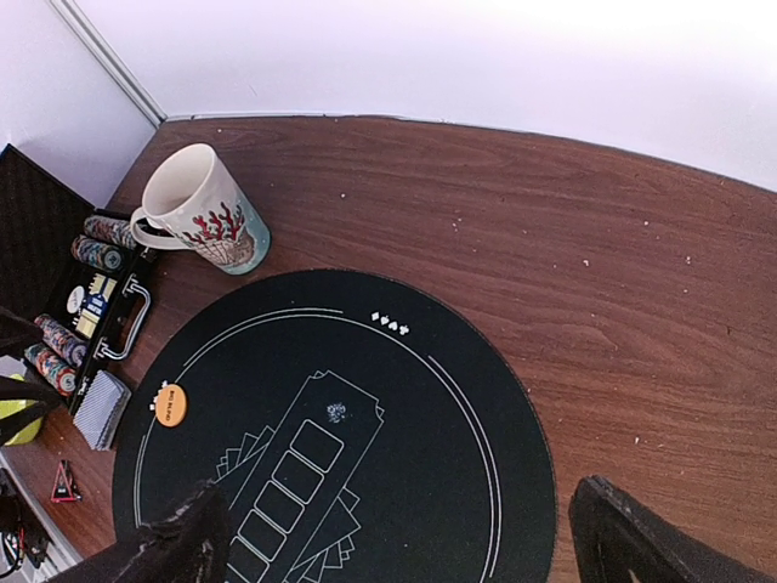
If a horizontal line swept up the image from its bottom edge, which would it touch first, the mug or the orange disc marked BIG BLIND?
1: the mug
2: the orange disc marked BIG BLIND
=> 2
Reading the photo right to left like a line of Arabic text, do you come to the mug after or before the photo's centre?
1: after
2: before
=> 1
If the orange disc marked BIG BLIND must end up exactly halfway across the photo, which way does it travel, left or right?
1: right
2: left
=> 1
From the camera's point of view, which way should the gripper move to reach the orange disc marked BIG BLIND, left or right?
1: right
2: left
=> 2
